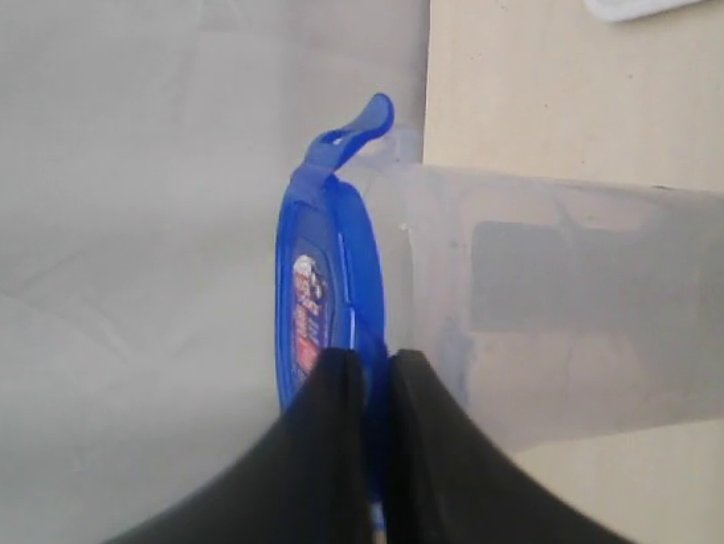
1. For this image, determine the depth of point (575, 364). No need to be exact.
6 inches.
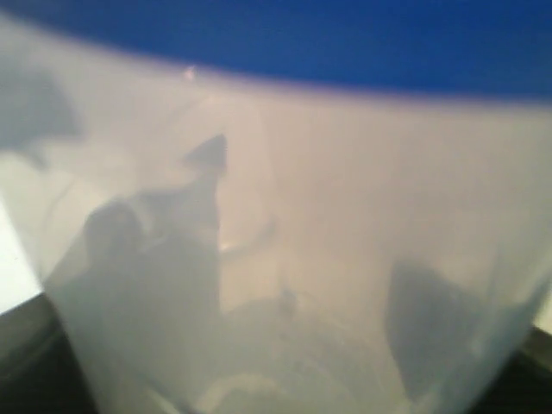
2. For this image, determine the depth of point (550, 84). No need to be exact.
11 inches.
